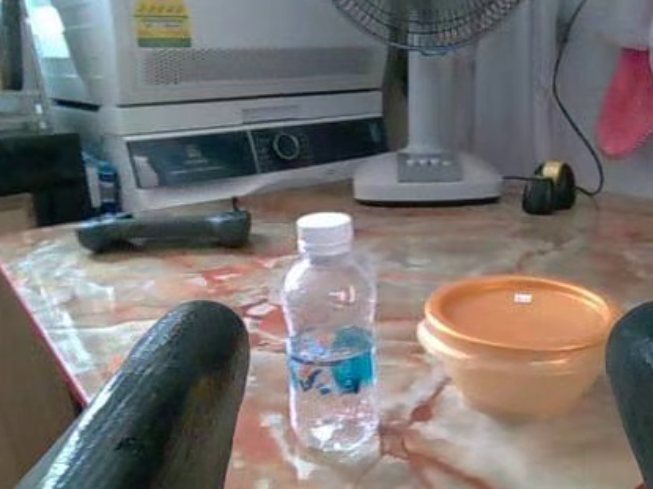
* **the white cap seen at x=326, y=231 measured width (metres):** 0.03
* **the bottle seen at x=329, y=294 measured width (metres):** 0.05
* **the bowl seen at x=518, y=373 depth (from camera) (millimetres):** 367
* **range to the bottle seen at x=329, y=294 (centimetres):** 34
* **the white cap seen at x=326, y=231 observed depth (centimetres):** 33
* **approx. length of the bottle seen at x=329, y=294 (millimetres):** 136
